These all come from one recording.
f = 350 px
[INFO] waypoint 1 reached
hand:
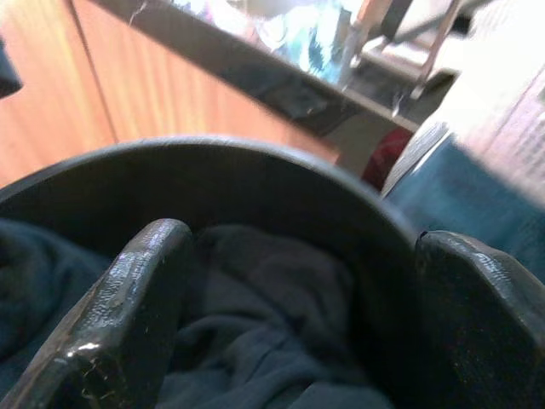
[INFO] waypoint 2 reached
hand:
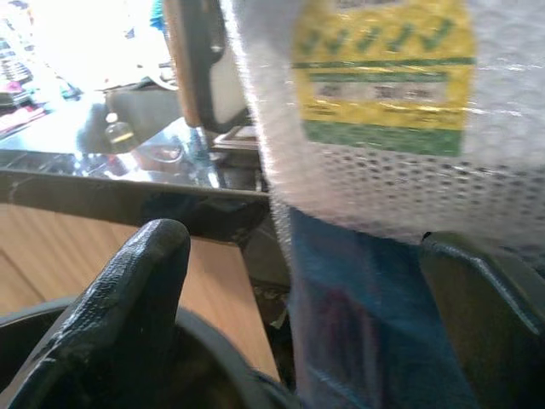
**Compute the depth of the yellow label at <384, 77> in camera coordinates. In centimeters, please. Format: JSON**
{"estimate_cm": 14.8}

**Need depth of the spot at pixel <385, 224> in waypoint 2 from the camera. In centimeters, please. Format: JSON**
{"estimate_cm": 20.8}

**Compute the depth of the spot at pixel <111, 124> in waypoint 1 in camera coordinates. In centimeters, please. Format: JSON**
{"estimate_cm": 107.6}

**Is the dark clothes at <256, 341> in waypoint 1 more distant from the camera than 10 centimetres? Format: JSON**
{"estimate": true}

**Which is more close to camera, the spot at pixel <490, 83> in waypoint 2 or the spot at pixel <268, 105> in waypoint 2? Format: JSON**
{"estimate": "spot at pixel <490, 83> in waypoint 2"}

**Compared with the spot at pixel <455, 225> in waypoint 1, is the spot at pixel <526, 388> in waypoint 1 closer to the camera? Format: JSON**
{"estimate": true}

